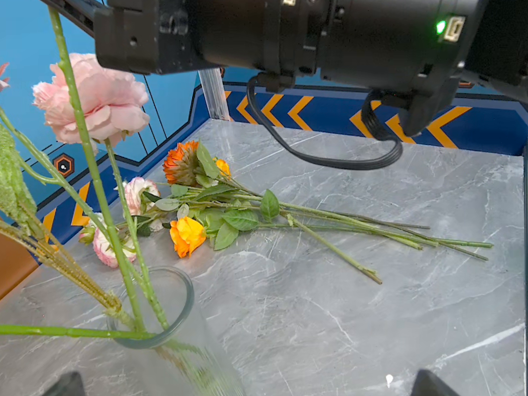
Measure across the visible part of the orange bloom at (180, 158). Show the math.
Real span ≈ 7.0 cm
Endpoints: (180, 183), (181, 143)
Span in the image = √((181 - 180)² + (183 - 143)²) = 40 px
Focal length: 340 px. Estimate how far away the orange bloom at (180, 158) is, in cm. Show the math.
Depth = focal length × real span / span in the image = 340 × 7.0 / 40 = 59.5 cm
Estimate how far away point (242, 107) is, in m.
0.959
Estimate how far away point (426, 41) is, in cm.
12.0
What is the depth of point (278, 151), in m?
0.757
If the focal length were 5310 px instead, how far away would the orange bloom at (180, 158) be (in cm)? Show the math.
Depth = focal length × real span / span in the image = 5310 × 7.0 / 40 = 929.2 cm
